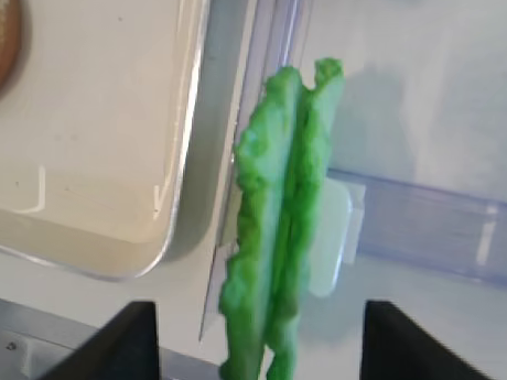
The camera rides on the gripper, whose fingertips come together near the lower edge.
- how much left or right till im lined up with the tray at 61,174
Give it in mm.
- 93mm left
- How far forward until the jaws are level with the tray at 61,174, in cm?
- 14.7cm
